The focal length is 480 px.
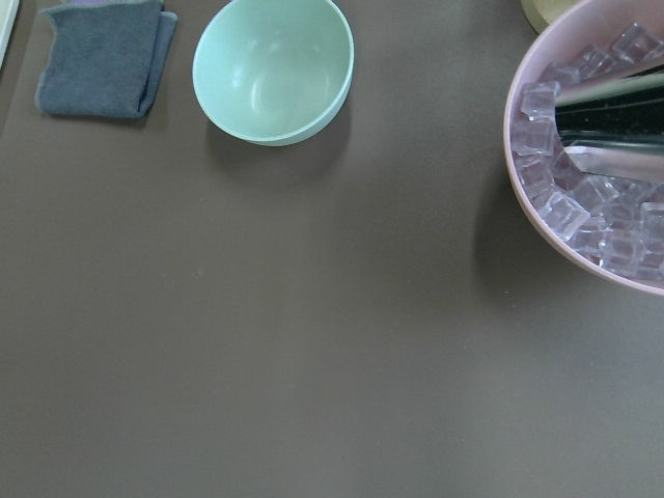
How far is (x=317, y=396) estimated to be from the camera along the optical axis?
0.388 meters

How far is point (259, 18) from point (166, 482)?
40.5 cm

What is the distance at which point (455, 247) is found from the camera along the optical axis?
0.385m

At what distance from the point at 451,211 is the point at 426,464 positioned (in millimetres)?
197

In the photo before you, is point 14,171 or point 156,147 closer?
point 156,147

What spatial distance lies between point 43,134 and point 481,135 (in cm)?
42.8

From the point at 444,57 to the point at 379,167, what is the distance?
11.1cm

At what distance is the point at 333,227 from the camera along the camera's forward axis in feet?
1.340

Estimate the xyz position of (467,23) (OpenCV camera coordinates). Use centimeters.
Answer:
(11.6, -19.4, 41.4)

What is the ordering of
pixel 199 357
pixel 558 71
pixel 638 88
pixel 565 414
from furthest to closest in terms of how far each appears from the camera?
pixel 199 357 → pixel 565 414 → pixel 558 71 → pixel 638 88

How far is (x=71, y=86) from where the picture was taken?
481 mm

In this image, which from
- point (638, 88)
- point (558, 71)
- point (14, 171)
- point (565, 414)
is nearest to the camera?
point (638, 88)

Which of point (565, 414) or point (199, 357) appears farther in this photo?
point (199, 357)

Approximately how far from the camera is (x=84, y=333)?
1.445ft

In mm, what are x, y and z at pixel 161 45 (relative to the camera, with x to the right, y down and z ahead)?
(-169, -199, 470)

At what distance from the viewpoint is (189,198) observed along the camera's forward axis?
0.441 meters

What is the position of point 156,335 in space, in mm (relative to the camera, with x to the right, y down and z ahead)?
(-157, 78, 426)

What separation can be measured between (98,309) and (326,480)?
254mm

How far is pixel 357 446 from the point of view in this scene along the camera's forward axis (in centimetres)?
37.6

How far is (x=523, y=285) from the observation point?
1.214 ft

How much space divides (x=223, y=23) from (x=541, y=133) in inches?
10.70

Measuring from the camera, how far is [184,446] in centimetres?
40.4

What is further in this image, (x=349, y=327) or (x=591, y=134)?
(x=349, y=327)
